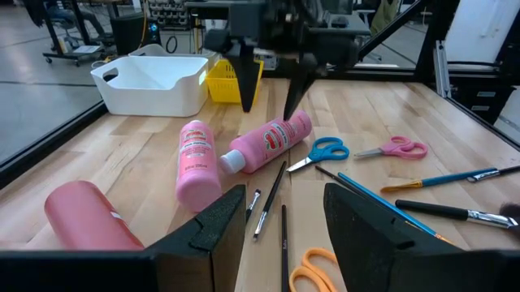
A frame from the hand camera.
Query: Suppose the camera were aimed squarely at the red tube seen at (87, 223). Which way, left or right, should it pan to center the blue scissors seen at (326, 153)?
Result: right
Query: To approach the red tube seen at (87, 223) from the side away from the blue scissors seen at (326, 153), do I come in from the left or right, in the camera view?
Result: left
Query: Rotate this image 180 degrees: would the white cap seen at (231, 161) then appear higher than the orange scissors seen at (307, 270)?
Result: no
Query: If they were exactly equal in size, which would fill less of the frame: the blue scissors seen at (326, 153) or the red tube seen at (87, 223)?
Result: the blue scissors
